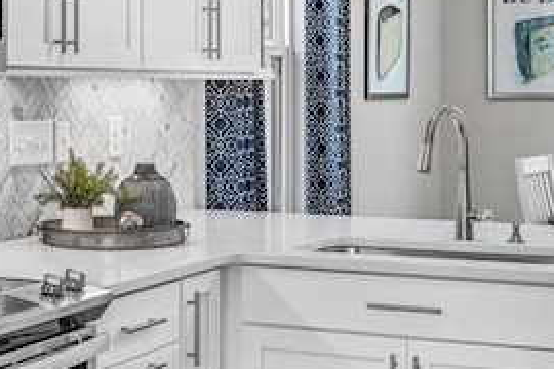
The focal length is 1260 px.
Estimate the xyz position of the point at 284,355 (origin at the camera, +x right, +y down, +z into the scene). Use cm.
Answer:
(2, 43, 322)

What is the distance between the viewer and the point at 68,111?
11.7 feet

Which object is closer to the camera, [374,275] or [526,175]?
[374,275]

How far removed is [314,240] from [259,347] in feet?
1.22

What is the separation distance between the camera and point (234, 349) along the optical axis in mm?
3260

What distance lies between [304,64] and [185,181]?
3.50 feet

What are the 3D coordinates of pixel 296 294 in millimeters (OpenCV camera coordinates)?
(47, 273, 3196)

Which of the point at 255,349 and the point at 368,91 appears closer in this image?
the point at 255,349

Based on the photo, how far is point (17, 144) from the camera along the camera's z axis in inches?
132

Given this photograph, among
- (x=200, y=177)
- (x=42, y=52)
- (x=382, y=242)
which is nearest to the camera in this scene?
(x=42, y=52)

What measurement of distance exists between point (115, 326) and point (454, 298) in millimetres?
826

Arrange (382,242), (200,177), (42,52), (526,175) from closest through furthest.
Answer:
(42,52)
(382,242)
(200,177)
(526,175)

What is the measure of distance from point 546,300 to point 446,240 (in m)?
0.55

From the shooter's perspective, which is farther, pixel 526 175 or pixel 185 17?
pixel 526 175

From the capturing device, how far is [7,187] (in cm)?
332

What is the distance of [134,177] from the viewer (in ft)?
10.9

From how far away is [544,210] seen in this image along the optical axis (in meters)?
5.94

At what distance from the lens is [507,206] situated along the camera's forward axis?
23.1 feet

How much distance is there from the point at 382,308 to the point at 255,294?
0.33 m

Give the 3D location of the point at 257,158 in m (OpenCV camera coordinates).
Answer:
(-0.07, -0.09, 4.49)

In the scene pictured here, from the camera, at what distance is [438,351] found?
10.1 feet

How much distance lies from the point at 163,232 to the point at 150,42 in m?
0.51

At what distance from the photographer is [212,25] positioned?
3679 millimetres
